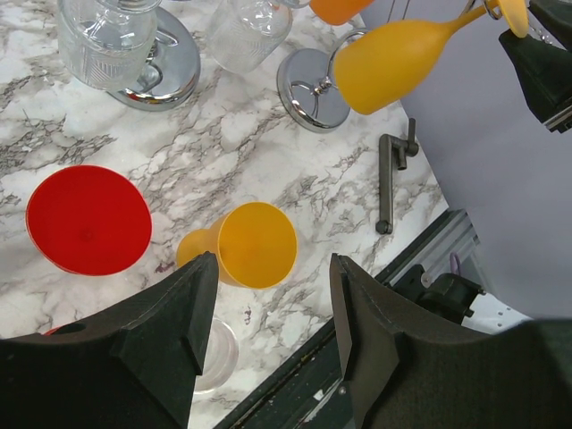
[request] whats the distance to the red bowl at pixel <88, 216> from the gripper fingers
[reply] 219 millimeters
